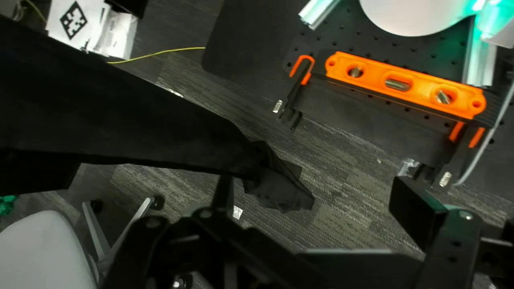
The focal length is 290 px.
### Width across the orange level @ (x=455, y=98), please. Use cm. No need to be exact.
4 cm

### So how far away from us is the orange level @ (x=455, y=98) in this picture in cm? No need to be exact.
36 cm

